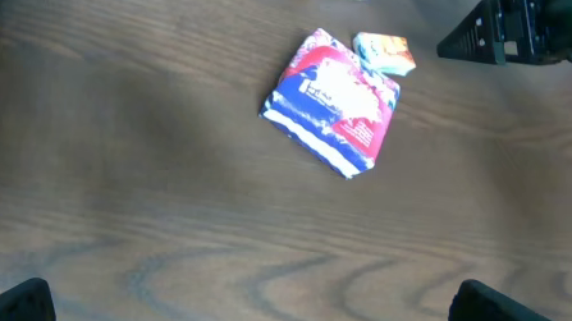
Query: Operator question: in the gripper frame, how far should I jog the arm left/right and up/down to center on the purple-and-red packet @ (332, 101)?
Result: 0.087 meters to the right, 0.073 meters down
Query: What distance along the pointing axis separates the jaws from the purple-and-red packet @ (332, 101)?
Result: roughly 0.357 meters
